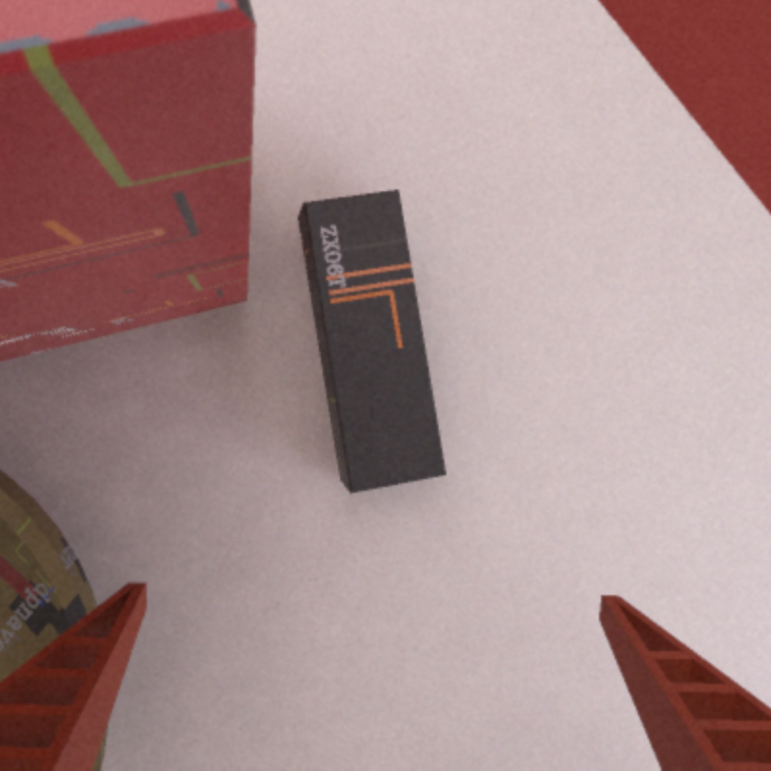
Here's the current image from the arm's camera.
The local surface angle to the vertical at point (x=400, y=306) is 90 degrees.
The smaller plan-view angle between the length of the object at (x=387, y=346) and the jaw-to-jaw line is 79 degrees.
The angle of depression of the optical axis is 80 degrees.
